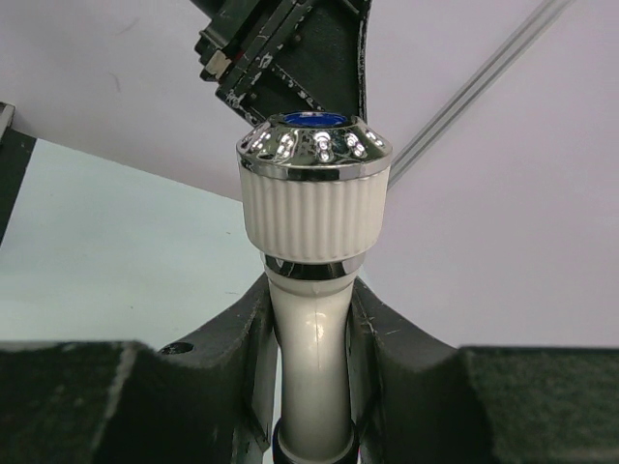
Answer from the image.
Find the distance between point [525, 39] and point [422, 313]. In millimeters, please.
580 millimeters.

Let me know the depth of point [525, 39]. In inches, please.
28.7 inches.

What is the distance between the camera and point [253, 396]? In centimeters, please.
8.2 centimeters.

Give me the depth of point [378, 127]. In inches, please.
32.7 inches.

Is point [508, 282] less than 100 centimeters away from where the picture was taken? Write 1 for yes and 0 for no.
1

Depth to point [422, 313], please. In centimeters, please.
78.6 centimeters.

